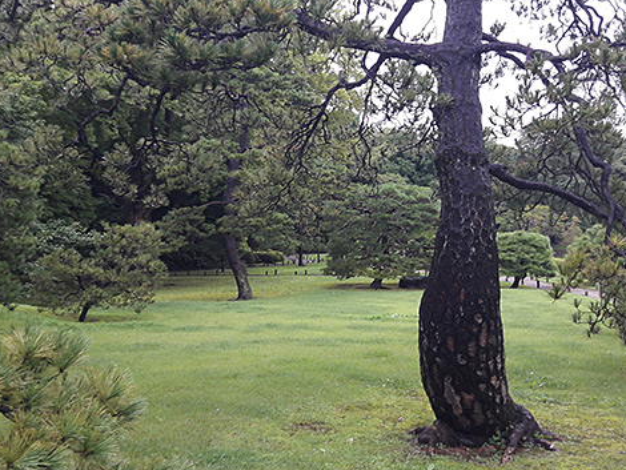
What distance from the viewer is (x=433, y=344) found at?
5166 mm

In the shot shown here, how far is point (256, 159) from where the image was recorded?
15785 millimetres

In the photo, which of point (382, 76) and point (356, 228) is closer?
point (382, 76)

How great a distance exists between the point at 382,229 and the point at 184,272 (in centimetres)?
1182

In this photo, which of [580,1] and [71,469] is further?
[580,1]

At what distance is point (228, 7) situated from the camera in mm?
3856

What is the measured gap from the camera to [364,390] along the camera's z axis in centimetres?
735

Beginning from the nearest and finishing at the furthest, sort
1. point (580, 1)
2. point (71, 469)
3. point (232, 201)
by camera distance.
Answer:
point (71, 469)
point (580, 1)
point (232, 201)

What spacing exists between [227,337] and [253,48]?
7.76 m

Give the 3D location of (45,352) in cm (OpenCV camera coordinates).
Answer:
(-83, 36, 184)

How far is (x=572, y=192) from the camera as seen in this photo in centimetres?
631

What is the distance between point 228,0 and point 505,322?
11271mm

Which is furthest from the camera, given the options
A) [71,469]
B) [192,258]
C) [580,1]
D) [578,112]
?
[192,258]

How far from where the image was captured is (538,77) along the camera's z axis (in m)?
4.37

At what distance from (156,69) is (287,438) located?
3.54 m

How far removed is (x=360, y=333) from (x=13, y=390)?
10.1m

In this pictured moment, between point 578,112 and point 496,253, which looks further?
point 496,253

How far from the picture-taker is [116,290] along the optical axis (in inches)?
503

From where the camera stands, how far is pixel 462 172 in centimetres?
520

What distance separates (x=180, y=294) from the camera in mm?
20646

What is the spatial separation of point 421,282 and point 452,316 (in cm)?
1816

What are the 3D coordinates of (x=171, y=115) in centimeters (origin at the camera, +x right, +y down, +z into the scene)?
(-404, -342, 1649)

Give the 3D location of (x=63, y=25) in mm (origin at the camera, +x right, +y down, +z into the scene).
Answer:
(-2407, -2015, 5477)
